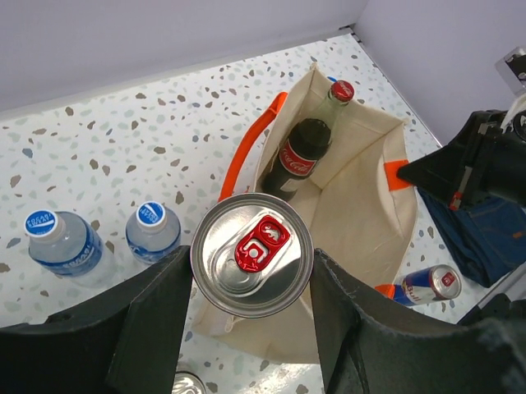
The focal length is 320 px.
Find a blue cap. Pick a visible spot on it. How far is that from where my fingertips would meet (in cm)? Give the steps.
Where the fingertips would meet: at (250, 252), depth: about 14.8 cm
Blue cap: at (43, 222), depth: about 30.2 cm
Ahead = object depth - fingertip depth = 30.2 - 14.8 = 15.4 cm
Right of the fingertips: about -20.7 cm
Down from the fingertips: about -0.3 cm
Straight-line distance = sqrt(ahead^2 + right^2 + down^2) = sqrt(15.4^2 + (-20.7)^2 + (-0.3)^2) = 25.8 cm
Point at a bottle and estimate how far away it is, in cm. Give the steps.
Pixel: (307, 144)
Edge pixels: (293, 129), (327, 150)
Apparent span = sqrt((327 - 293)^2 + (150 - 129)^2) = 40 px
Real span: about 5.6 cm
Depth = focal length * real span / apparent span = 320 * 5.6 / 40 = 44.8 cm
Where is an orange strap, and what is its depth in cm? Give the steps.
Pixel: (391, 167)
Edge pixels: (395, 161), (400, 189)
Apparent span = sqrt((400 - 395)^2 + (189 - 161)^2) = 28 px
Real span: about 3.6 cm
Depth = focal length * real span / apparent span = 320 * 3.6 / 28 = 41.1 cm
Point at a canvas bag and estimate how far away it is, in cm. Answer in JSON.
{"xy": [357, 208], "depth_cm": 49.3}
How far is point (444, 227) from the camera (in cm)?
67.3
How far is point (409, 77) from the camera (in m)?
0.84
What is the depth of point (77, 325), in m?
0.06
